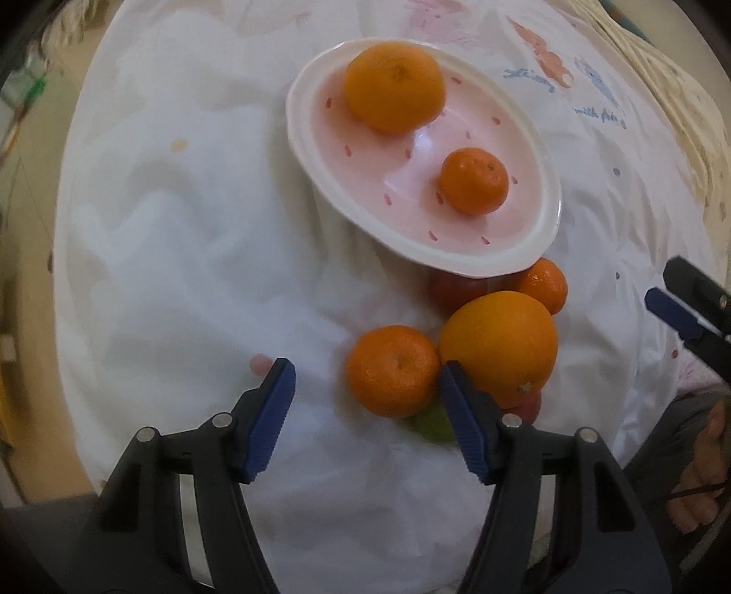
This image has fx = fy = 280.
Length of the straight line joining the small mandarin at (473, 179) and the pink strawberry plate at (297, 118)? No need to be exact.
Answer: It's about 103 mm.
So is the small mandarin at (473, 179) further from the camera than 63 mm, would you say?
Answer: yes
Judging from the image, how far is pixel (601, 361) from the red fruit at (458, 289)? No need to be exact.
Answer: Somewhere around 144 mm.
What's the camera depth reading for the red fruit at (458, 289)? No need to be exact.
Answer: I'd estimate 145 mm.
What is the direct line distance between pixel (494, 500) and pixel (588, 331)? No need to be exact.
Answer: roughly 182 mm
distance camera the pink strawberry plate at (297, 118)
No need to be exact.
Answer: Approximately 127 mm.
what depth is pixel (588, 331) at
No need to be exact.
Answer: It's about 163 mm away.
